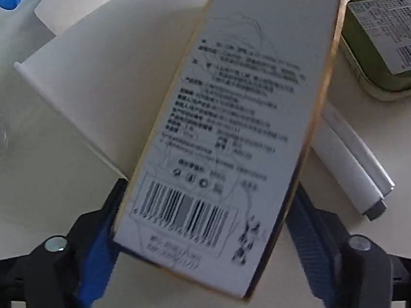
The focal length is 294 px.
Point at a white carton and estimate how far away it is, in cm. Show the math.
Pixel: (235, 124)
Endpoints: (165, 96), (307, 153)
Size in the image = √((307 - 165)² + (153 - 96)²) = 153 px
Actual size ≈ 4.5 cm
Depth = focal length · actual size / size in the image = 294 · 4.5 / 153 = 8.6 cm
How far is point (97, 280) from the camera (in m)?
0.070
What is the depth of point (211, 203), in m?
0.080
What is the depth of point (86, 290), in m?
0.063
